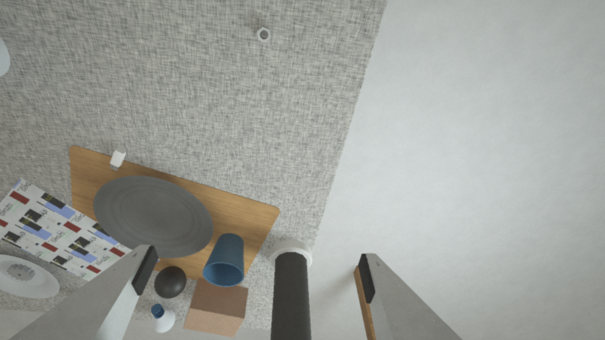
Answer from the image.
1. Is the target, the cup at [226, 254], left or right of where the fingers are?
Left
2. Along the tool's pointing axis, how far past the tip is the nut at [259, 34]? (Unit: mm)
292mm
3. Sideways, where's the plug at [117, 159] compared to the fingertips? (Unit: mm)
267mm left
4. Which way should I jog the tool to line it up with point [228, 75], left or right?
Left
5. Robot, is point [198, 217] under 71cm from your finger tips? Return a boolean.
True
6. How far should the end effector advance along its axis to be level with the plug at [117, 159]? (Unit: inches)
11.2in
